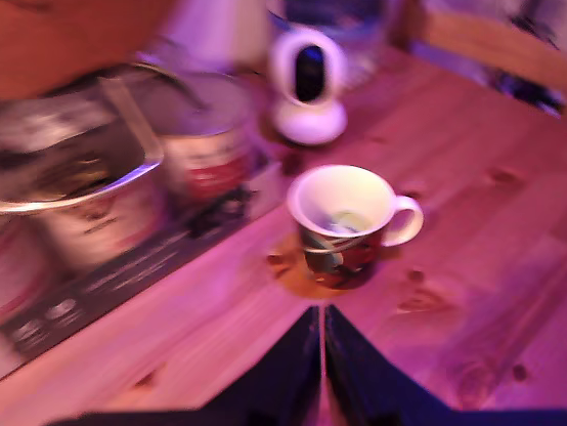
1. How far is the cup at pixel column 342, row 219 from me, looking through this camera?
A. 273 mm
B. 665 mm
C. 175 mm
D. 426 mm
D
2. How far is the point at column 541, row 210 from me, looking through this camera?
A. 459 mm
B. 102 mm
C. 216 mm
A
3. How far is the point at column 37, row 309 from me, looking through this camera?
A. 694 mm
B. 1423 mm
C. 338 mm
C
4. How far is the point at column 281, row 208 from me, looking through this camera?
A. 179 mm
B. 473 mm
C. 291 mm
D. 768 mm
B
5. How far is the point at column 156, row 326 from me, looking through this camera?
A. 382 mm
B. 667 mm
A
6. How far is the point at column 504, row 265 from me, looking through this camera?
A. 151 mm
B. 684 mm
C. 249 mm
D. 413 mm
D
